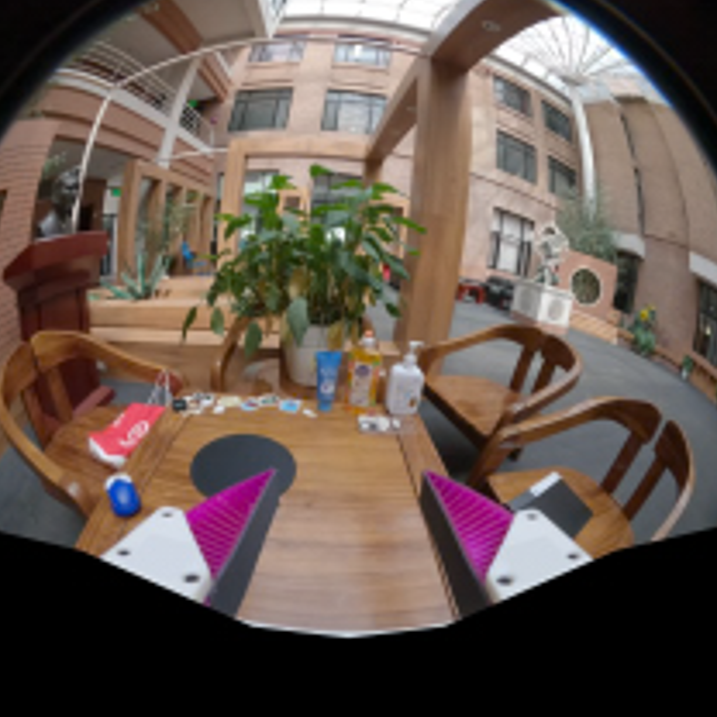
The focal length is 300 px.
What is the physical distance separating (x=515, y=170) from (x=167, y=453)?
9202 mm

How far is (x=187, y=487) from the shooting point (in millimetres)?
451

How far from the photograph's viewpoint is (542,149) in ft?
19.272

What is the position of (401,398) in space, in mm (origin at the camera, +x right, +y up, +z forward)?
(113, -103, 779)

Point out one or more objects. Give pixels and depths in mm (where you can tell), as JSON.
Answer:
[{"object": "wooden table", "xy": [342, 463], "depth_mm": 591}, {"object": "dark flat mat", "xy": [243, 463], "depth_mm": 543}, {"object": "potted plant", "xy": [308, 256]}]

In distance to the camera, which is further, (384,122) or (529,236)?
(529,236)

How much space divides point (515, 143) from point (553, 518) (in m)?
9.260

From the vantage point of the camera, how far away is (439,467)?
608 millimetres

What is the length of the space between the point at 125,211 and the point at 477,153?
8.215m

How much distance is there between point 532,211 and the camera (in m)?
6.752

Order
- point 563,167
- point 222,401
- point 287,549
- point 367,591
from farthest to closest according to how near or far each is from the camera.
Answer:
1. point 563,167
2. point 222,401
3. point 287,549
4. point 367,591

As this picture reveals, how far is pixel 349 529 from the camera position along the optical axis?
1.429 feet

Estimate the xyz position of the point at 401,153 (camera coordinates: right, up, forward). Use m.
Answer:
(1.100, 5.048, 6.109)

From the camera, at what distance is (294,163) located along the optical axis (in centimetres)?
614.8

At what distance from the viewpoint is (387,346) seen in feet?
6.663

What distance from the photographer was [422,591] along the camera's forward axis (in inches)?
12.88

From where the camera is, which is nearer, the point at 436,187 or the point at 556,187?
the point at 436,187

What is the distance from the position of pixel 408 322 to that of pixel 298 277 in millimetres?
963
